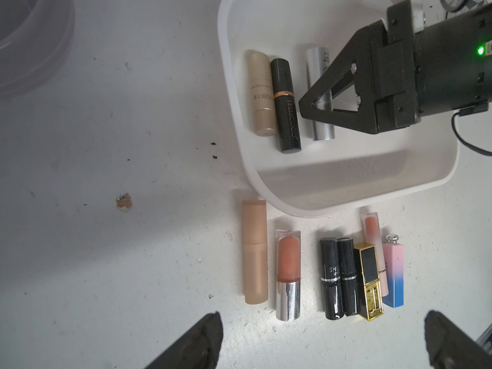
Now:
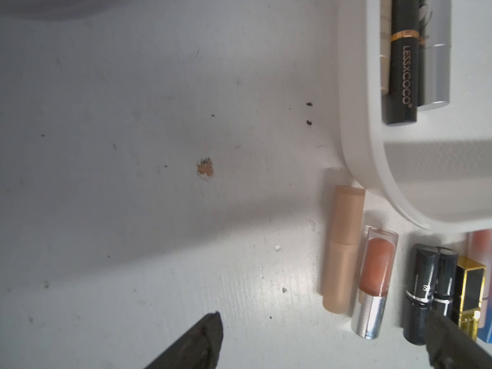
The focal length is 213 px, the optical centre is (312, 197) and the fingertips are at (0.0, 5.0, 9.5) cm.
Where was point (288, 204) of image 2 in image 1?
[204, 222]
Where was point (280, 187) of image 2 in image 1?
[196, 209]
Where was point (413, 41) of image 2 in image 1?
[290, 97]
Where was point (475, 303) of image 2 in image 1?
[373, 275]
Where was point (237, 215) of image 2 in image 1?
[158, 237]
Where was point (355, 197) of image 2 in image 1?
[257, 206]
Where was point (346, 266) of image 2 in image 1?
[259, 262]
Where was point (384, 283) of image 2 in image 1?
[295, 271]
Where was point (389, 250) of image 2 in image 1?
[295, 243]
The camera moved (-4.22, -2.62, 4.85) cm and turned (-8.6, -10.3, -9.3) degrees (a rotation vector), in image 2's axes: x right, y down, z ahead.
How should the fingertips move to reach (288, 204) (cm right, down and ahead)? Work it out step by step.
Same point in image 1: (204, 222)
Lens distortion: small
With the camera's turn undone = (204, 222) rotated by (8.6, 10.3, 9.3) degrees = (249, 176)
Parallax in x = 249 - 288 = -39 px
Pixels from centre = 249 - 312 = -63 px
Depth = (focal length * move right - pixels from centre * move ahead) / parallax = (213 * (-4.22) - (-63) * 4.85) / (-39) = (-898.86 - (-305.55)) / (-39) = -593.31 / (-39) = 15.2 cm
Right of the camera = (x - centre x) * depth / focal length = (288 - 312) * 15.2 / 213 = -1.7 cm
Down from the camera = (y - centre y) * depth / focal length = (204 - 197) * 15.2 / 213 = 0.5 cm
Offset = (right, down, depth) - fingertips = (-1.7, 0.5, 15.2) - (0.0, 5.0, 9.5) = (-1.7, -4.5, 5.7) cm
Between the fingers? no
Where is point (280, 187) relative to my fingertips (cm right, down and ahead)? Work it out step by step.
Same point in image 1: (196, 209)
Lens distortion: small
With the camera's turn undone = (196, 209) rotated by (8.6, 10.3, 9.3) degrees = (243, 163)
Parallax in x = 243 - 280 = -37 px
Pixels from centre = 243 - 312 = -69 px
Depth = (focal length * move right - pixels from centre * move ahead) / parallax = (213 * (-4.22) - (-69) * 4.85) / (-37) = (-898.86 - (-334.65)) / (-37) = -564.21 / (-37) = 15.2 cm
Right of the camera = (x - centre x) * depth / focal length = (280 - 312) * 15.2 / 213 = -2.3 cm
Down from the camera = (y - centre y) * depth / focal length = (187 - 197) * 15.2 / 213 = -0.7 cm
Offset = (right, down, depth) - fingertips = (-2.3, -0.7, 15.2) - (0.0, 5.0, 9.5) = (-2.3, -5.7, 5.7) cm
Between the fingers? no
